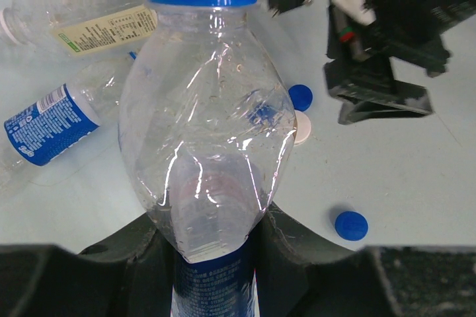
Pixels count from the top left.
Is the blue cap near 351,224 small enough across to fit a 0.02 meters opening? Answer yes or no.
No
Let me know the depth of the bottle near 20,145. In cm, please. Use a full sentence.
The estimated depth of the bottle near 20,145 from the camera is 28.6 centimeters.
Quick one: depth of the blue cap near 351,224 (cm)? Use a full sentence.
Seen from the camera, the blue cap near 351,224 lies at a depth of 29.2 centimeters.
